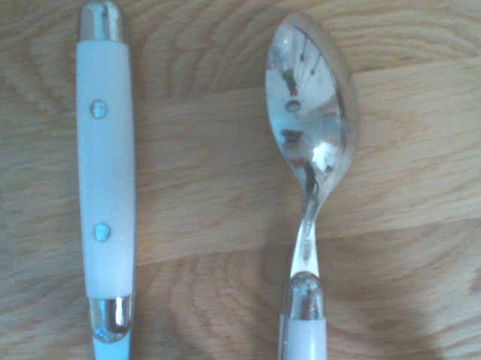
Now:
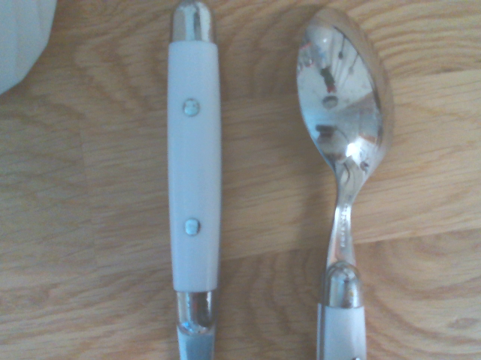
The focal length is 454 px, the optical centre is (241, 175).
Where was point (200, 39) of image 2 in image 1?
[108, 38]
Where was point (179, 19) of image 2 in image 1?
[86, 18]
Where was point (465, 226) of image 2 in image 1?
[386, 225]
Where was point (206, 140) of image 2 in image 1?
[116, 143]
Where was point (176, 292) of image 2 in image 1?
[89, 299]
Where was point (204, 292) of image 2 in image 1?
[118, 299]
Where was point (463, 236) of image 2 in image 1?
[384, 235]
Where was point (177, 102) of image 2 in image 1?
[85, 104]
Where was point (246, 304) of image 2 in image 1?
[167, 307]
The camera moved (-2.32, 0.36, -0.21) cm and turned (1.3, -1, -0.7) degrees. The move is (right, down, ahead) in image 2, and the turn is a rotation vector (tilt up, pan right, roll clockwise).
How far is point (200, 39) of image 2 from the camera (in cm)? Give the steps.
In image 1: (108, 38)
Lens distortion: small
Corrected for the turn = (108, 38) rotated by (-1.3, 1, 0.7) degrees = (119, 48)
Disparity in x = 119 − 200 = -81 px
Pixels from centre = 119 − 241 = -122 px
Depth = (focal length × move right − pixels from centre × move ahead) ÷ disparity = (454 × (-2.32) − (-122) × (-0.21)) ÷ (-81) = (-1053.28 − 25.62) ÷ (-81) = -1078.9 ÷ (-81) = 13.3 cm
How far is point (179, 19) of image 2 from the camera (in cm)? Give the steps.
In image 1: (86, 18)
Lens distortion: small
Corrected for the turn = (86, 18) rotated by (-1.3, 1, 0.7) degrees = (98, 29)
Disparity in x = 98 − 179 = -81 px
Pixels from centre = 98 − 241 = -143 px
Depth = (focal length × move right − pixels from centre × move ahead) ÷ disparity = (454 × (-2.32) − (-143) × (-0.21)) ÷ (-81) = (-1053.28 − 30.03) ÷ (-81) = -1083.31 ÷ (-81) = 13.4 cm
